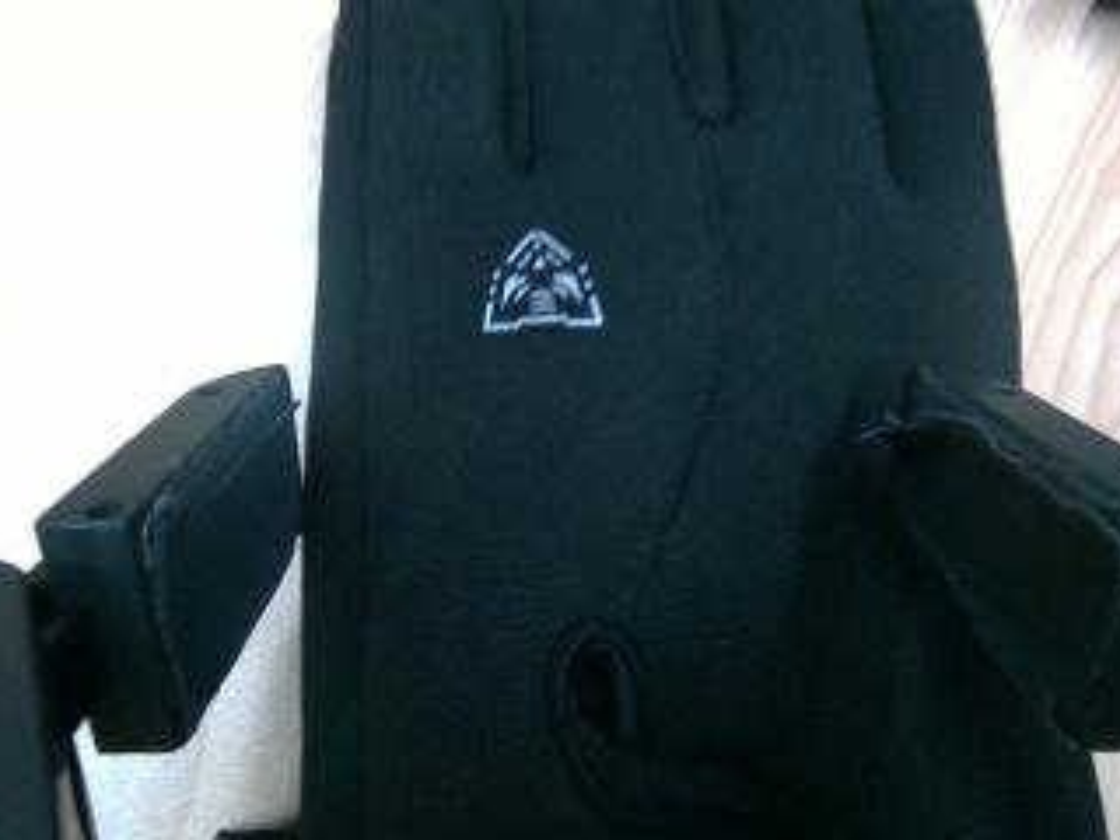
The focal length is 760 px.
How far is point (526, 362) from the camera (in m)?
0.107
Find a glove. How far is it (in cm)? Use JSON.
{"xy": [666, 236], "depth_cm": 11.8}
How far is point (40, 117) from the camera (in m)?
0.133
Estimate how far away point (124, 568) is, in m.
0.065
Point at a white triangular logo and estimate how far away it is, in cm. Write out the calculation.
Pixel: (540, 288)
Edge pixels: (493, 282), (594, 278)
Size in the image = √((594 - 493)² + (282 - 278)²) = 101 px
Real size ≈ 1.5 cm
Distance from the camera = focal length × real size / size in the image = 760 × 1.5 / 101 = 11.3 cm
